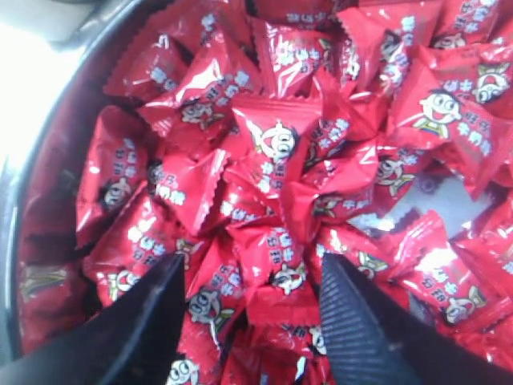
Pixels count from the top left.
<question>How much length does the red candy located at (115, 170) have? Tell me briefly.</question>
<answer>The longest measurement of the red candy located at (115, 170) is around 4.3cm.</answer>
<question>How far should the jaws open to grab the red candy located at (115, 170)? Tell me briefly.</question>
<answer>To fit around the red candy located at (115, 170), the fingers should spread 1.7cm.</answer>
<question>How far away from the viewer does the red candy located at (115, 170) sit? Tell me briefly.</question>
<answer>The distance between the lens and the red candy located at (115, 170) is 13.0cm.</answer>
